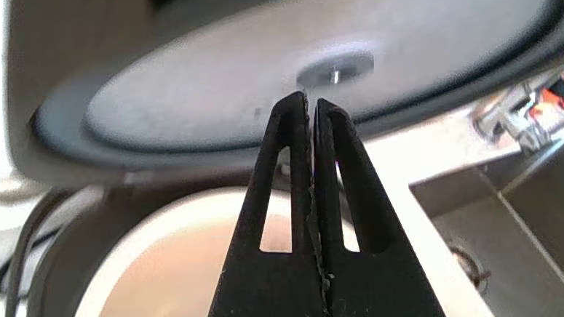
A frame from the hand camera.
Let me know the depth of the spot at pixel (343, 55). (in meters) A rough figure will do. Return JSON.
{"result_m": 0.20}
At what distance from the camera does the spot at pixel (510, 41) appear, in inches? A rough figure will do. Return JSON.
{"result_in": 10}
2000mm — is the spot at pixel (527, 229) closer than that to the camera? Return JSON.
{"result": true}
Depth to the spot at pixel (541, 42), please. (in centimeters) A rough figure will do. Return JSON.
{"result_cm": 25}
